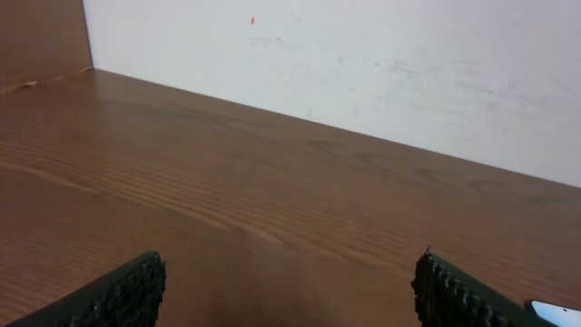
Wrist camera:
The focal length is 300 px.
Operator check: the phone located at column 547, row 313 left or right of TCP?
Right.
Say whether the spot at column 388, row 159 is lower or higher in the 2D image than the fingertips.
Higher.
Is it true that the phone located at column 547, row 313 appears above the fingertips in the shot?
No.
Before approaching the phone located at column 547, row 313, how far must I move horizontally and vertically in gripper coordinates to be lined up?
26.2cm to the right, then 19.8cm down.
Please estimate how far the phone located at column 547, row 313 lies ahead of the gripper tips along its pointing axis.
Approx. 13.2cm.
